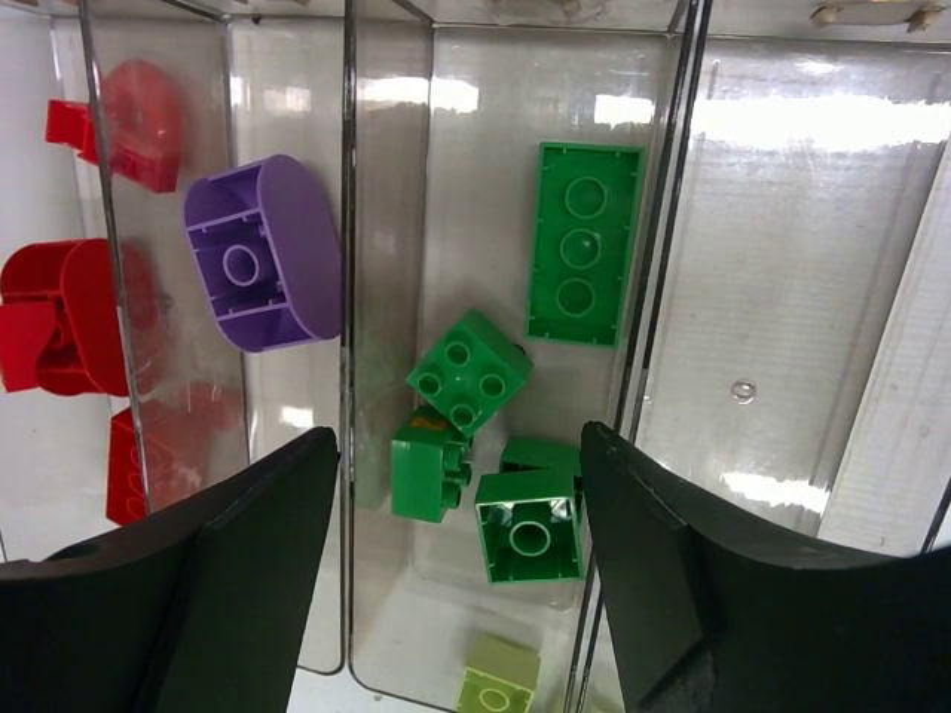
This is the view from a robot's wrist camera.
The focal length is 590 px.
Q1. If one person said the purple lego @ x=259, y=223 is left of the dark green lego @ x=589, y=184 and another said the dark green lego @ x=589, y=184 is left of the purple lego @ x=259, y=223, which claim would be right, the second claim or the first claim?
A1. the first claim

Q2. Horizontally in the camera view, the space between the dark green lego @ x=589, y=184 and the purple lego @ x=259, y=223 lies on which side of the purple lego @ x=259, y=223, left or right?
A2. right

